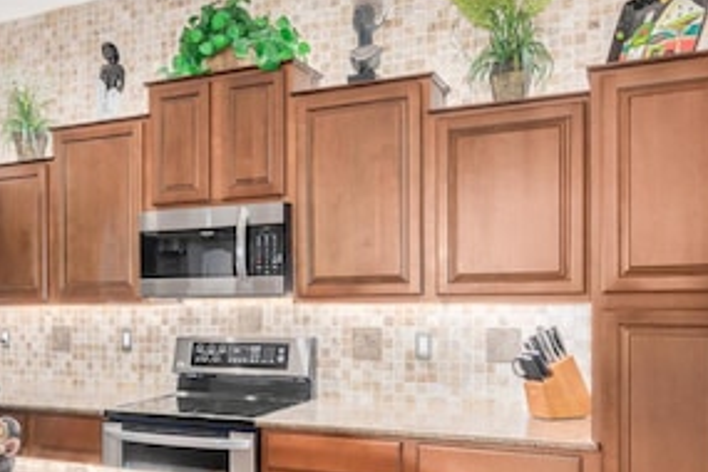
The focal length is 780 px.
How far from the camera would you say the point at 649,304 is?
2639 mm

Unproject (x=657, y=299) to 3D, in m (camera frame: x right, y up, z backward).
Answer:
(0.95, -0.21, -2.63)

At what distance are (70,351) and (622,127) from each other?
3.00 m

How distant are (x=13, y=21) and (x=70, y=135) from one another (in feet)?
4.02

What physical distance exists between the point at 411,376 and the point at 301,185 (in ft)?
3.16

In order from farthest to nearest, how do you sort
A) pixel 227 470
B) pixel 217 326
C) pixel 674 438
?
pixel 217 326, pixel 227 470, pixel 674 438

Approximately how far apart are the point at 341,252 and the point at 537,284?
0.79m

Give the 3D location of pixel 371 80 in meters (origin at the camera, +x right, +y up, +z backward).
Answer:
(0.06, 0.64, -3.33)

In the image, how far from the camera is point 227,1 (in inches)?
152

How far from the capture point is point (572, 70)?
3.39 metres

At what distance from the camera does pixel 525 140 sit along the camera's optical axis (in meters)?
3.03

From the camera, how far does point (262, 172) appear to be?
3411 mm

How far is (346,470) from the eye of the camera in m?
2.92

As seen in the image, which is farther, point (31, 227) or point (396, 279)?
point (31, 227)

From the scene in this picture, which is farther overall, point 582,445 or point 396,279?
point 396,279

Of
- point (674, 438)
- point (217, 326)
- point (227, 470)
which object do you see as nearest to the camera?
point (674, 438)

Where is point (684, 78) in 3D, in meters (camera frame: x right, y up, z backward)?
(1.02, 0.49, -2.65)

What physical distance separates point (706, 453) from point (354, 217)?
150 cm

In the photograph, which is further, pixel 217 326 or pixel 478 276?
pixel 217 326

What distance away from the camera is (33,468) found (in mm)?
2038

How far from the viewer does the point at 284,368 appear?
141 inches

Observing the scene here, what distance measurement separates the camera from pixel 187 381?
12.3 ft

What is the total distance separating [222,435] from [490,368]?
45.0 inches
